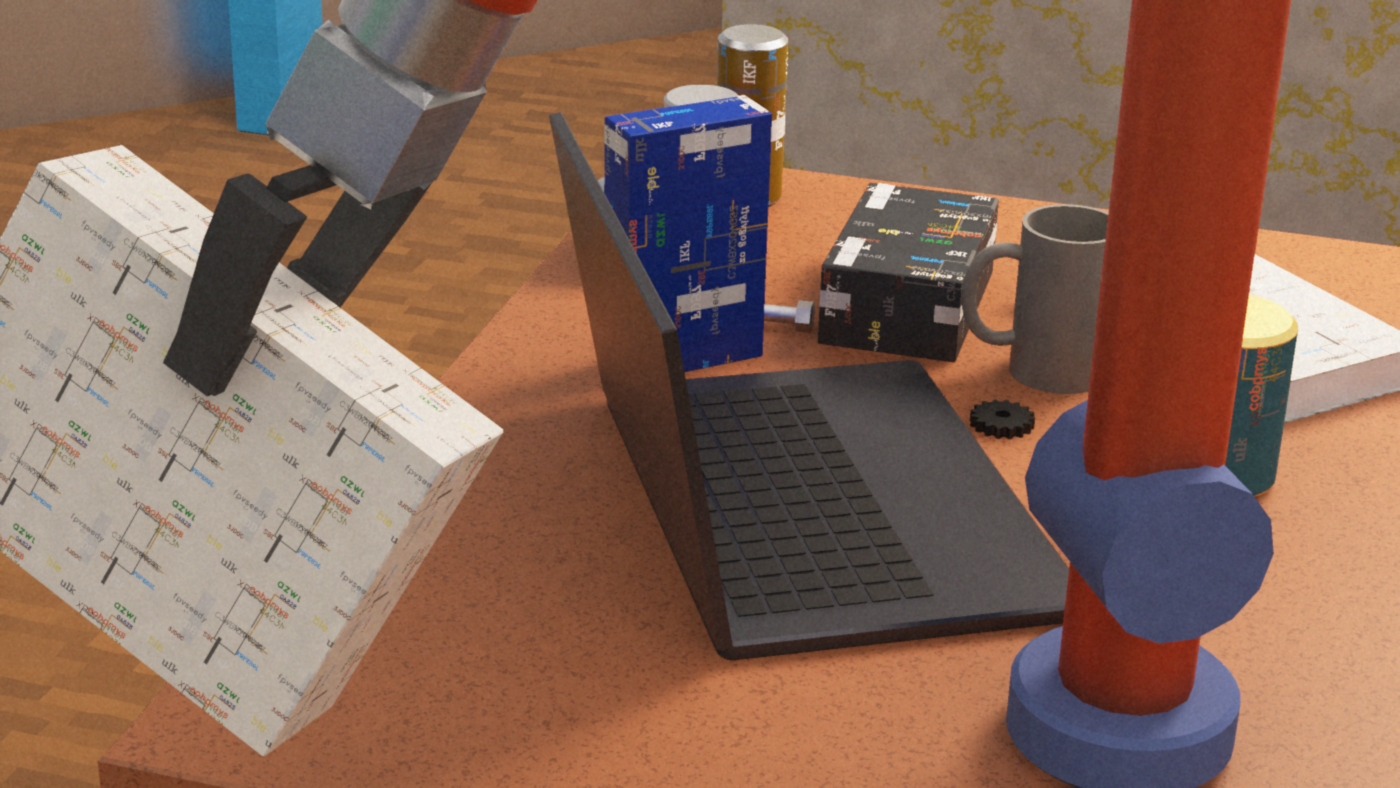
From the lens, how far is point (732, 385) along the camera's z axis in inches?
60.15

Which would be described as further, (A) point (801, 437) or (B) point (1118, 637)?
(A) point (801, 437)

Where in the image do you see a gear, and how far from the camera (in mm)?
[1002, 419], 1503 mm

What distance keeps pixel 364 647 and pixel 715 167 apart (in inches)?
22.42

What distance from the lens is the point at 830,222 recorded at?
5.926ft

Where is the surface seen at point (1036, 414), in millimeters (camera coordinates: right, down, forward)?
(217, 13, 1528)

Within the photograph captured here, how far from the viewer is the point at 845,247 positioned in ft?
5.29

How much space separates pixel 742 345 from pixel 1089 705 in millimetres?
480

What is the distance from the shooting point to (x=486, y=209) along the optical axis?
3782mm

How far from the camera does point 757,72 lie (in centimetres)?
177.0

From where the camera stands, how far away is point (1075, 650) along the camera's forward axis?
1169mm

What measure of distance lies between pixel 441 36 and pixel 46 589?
1985 millimetres

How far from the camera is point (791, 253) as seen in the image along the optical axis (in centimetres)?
175.1

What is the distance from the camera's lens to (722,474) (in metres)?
1.42

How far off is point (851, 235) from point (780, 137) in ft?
0.66

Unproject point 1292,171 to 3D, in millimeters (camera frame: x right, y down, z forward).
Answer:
(519, -195, 2074)

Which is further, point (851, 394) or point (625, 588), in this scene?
point (851, 394)

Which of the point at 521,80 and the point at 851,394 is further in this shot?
the point at 521,80
